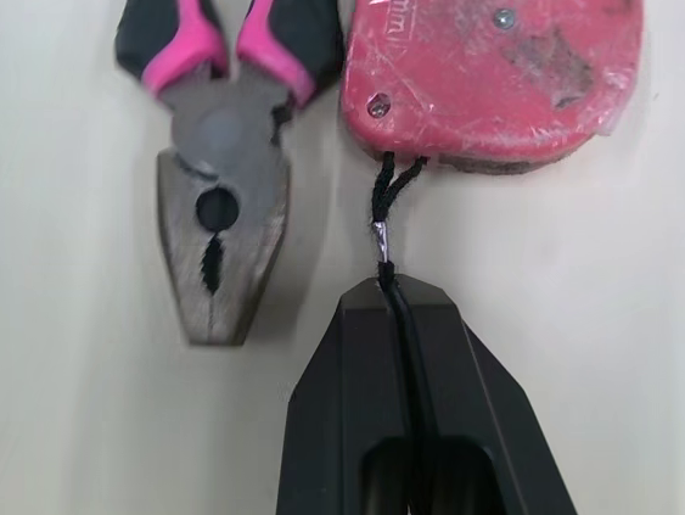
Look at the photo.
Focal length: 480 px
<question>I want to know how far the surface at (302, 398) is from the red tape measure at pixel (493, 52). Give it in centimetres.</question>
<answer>7 centimetres.</answer>
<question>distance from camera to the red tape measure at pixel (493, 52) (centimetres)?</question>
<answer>9 centimetres.</answer>
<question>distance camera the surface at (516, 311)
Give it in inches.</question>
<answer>4 inches.</answer>
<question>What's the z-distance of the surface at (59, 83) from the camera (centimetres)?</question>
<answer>11 centimetres.</answer>
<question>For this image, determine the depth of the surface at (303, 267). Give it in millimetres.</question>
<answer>102 millimetres.</answer>
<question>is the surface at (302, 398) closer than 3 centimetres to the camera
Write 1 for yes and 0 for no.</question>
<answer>0</answer>
